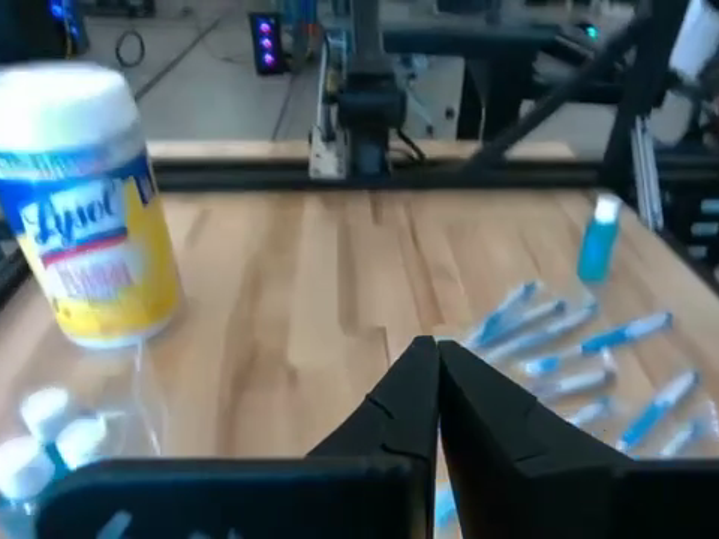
1. Compute the depth of point 24,343 in camera coordinates. (in mm)
roughly 456 mm
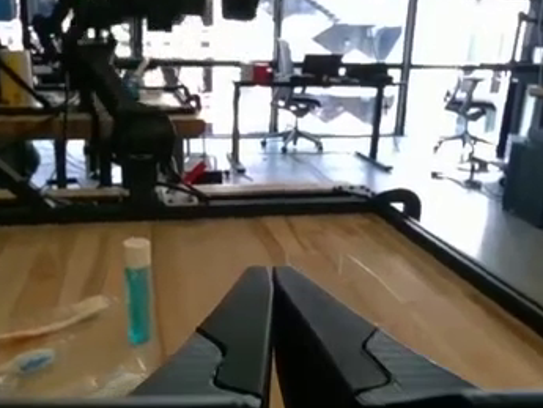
2. Compute the depth of point 24,106 in camera coordinates. (in mm)
roughly 1717 mm
